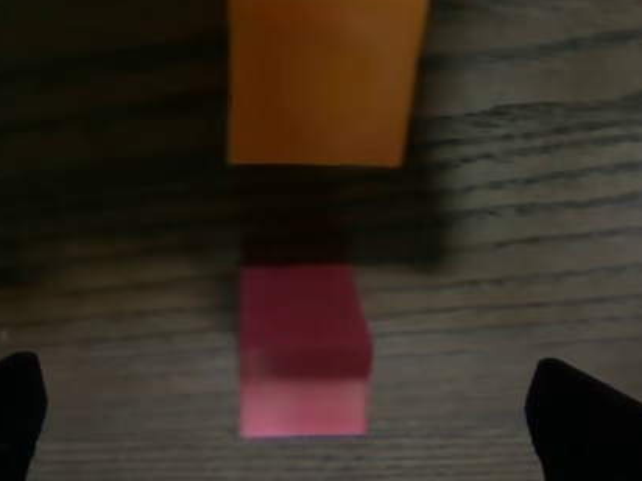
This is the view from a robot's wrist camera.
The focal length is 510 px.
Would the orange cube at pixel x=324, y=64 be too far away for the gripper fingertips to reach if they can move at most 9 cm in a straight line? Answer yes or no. No.
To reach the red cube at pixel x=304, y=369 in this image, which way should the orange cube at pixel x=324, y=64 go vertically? Down.
